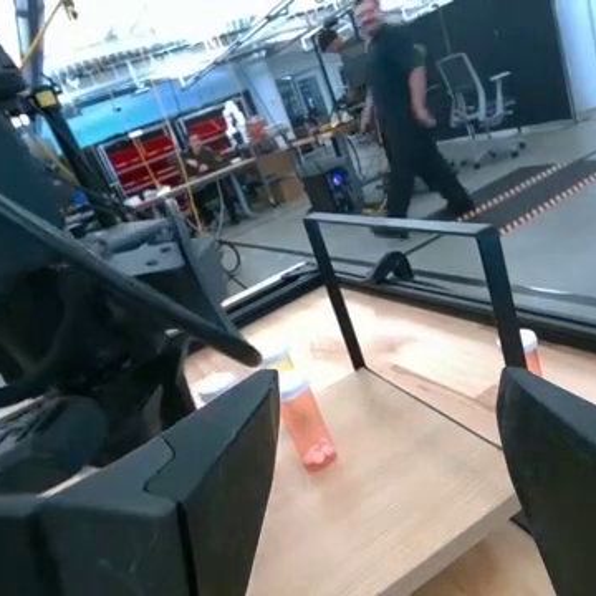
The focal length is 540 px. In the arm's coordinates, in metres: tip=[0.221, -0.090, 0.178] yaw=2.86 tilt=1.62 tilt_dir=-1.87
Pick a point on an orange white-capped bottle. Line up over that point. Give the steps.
Orange white-capped bottle: pixel (298, 408)
Where the gripper would land: below the image
Error right in the image ≈ -0.076 m
Error up in the image ≈ 0.215 m
Image right, in the arm's axes = (cos(yaw), sin(yaw)) = (cos(2.86), sin(2.86)) = (-0.961, 0.278)
Image up, in the arm's axes = (-sin(yaw), cos(yaw)) = (-0.278, -0.961)
Move = error right * image right + error up * image up = -0.076 * (-0.961, 0.278) + 0.215 * (-0.278, -0.961) = (0.013, -0.228) m
Target = tip + move = (0.221, -0.090) + (0.013, -0.228) = (0.234, -0.318) m
Length of the move = sqrt(0.013^2 + (-0.228)^2) = 0.228 m
Already lined up (within 0.02 m)? 0.228 >= 0.02, so no
